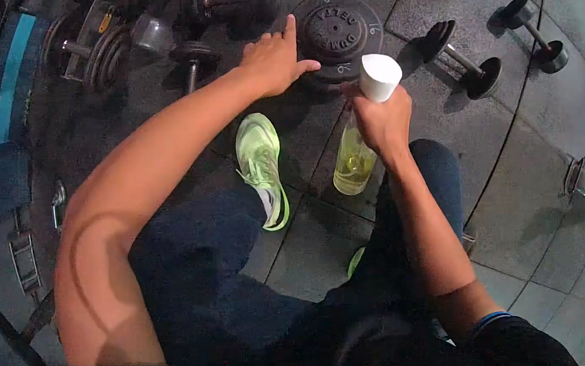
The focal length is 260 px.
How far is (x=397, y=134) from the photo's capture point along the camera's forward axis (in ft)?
1.030

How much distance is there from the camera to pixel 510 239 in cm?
65.4

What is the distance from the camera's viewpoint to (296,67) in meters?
0.367

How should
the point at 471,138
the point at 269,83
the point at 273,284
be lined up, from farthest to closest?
the point at 273,284, the point at 471,138, the point at 269,83

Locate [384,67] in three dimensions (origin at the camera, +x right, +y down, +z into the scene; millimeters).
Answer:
(108, -141, 279)

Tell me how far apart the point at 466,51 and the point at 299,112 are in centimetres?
52.6

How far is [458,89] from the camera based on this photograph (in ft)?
1.942

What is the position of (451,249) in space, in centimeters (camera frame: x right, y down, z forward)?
(22.2, 9.8, 31.3)

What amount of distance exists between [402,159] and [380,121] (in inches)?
2.36

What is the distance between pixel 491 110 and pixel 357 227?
1.779 ft

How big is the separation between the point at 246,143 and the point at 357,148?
0.310 m

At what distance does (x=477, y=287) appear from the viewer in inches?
10.96

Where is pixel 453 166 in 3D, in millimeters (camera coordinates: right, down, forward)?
(456, -44, 642)

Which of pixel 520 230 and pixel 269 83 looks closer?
pixel 269 83

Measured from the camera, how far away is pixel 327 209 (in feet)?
2.309

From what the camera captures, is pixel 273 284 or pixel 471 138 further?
pixel 273 284

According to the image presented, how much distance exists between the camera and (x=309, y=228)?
719 millimetres

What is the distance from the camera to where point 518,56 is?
52.8 cm

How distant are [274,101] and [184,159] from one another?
1.556 ft

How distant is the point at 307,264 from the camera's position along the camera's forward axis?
0.737 metres

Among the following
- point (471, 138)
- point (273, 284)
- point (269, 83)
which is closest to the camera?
point (269, 83)

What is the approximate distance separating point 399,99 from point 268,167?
0.370m
